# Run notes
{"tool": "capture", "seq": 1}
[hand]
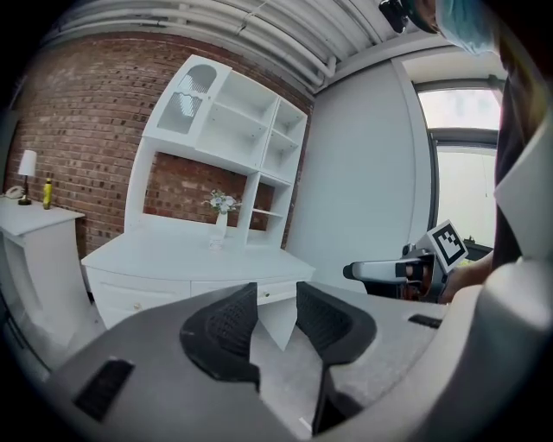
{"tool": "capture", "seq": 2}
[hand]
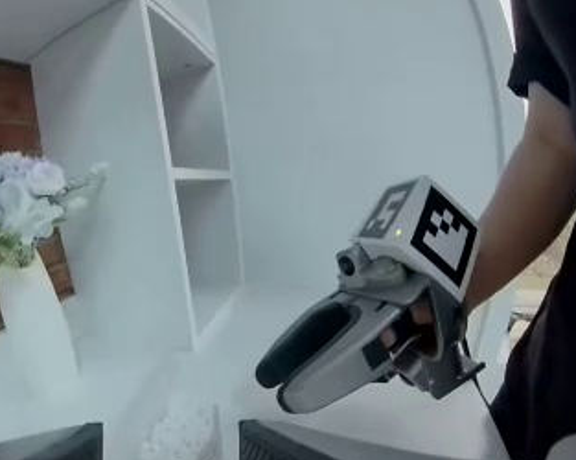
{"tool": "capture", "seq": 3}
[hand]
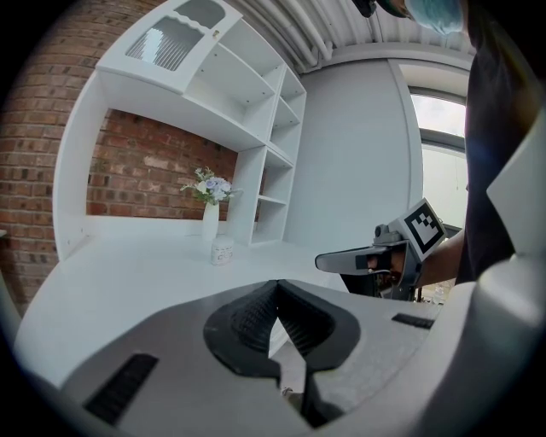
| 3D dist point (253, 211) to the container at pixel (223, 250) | 27.0 centimeters. |
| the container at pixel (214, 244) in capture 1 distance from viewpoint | 63.1 centimeters. |
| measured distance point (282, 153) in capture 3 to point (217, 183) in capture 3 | 39.2 centimeters. |
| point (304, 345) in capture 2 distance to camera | 24.0 centimeters. |
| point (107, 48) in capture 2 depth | 30.1 centimeters. |
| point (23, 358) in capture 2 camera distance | 19.2 centimeters. |
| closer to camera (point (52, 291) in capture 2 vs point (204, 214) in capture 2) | Point (52, 291) in capture 2. |
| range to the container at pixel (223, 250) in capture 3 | 38.2 centimeters. |
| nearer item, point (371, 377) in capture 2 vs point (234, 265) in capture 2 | Point (371, 377) in capture 2. |
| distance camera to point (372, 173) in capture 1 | 82.8 centimeters. |
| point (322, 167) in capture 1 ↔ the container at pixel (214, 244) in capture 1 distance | 115.5 centimeters. |
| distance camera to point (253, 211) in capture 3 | 60.8 centimeters. |
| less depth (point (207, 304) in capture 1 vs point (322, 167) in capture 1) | Point (207, 304) in capture 1. |
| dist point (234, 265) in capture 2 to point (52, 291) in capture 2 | 40.7 centimeters. |
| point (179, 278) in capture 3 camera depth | 26.8 centimeters. |
